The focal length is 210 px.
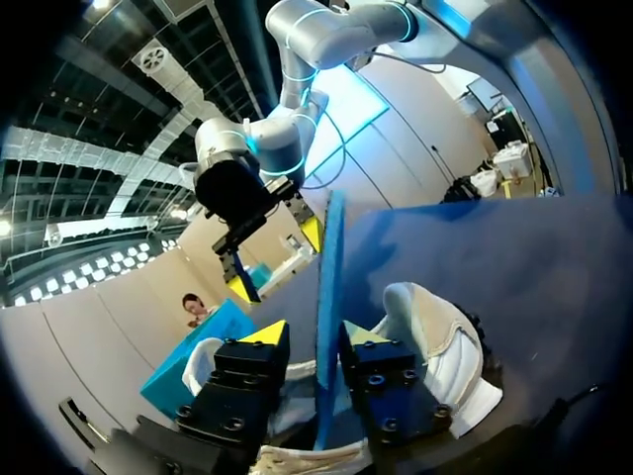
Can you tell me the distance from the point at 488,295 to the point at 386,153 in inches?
85.36

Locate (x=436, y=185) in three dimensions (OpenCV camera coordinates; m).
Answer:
(1.387, -0.648, 2.028)

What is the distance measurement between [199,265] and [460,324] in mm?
2973

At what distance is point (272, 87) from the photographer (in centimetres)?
401.9

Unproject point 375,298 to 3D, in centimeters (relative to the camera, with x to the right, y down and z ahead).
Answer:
(10.4, 9.5, 33.9)

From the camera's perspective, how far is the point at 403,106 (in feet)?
6.08

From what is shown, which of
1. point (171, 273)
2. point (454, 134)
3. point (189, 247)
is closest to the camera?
point (454, 134)

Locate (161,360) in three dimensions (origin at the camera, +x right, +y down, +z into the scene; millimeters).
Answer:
(-1494, 1154, 1389)

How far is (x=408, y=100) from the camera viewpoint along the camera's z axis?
1.82 meters

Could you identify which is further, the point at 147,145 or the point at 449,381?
the point at 147,145

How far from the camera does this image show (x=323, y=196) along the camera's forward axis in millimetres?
2128

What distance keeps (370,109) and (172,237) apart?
270.27 inches

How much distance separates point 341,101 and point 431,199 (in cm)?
146.3

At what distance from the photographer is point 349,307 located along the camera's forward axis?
1.233 ft

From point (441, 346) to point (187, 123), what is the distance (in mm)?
5033

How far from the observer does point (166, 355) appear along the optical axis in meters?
1.48

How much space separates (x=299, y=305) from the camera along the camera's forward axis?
581mm

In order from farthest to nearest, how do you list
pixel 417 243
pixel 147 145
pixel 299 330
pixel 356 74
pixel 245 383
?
pixel 147 145 > pixel 356 74 > pixel 299 330 > pixel 417 243 > pixel 245 383

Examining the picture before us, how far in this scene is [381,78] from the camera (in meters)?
1.78

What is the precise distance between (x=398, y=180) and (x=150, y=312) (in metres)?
3.04

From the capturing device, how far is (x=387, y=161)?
2.02 metres

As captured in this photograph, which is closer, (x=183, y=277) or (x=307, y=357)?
(x=307, y=357)

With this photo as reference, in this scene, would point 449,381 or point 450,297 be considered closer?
point 449,381
